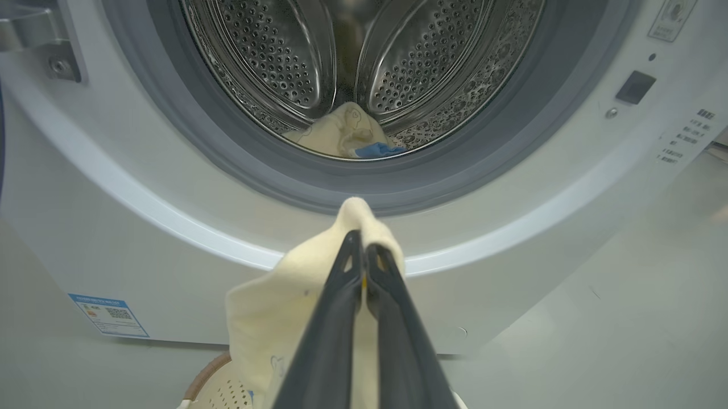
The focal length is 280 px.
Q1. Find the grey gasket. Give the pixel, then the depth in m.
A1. (171, 113), 0.20 m

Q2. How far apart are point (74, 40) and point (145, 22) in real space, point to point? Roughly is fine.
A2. 0.05 m.

